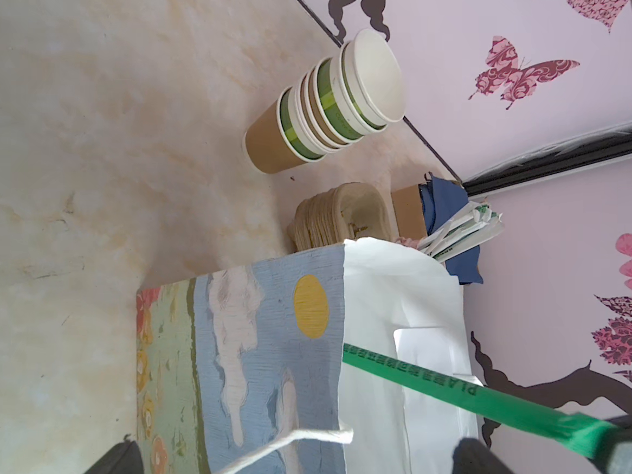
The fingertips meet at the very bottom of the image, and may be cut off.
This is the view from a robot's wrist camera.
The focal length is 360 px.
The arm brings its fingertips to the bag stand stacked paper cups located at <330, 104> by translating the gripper 0.041 m right, 0.052 m up and 0.325 m forward.
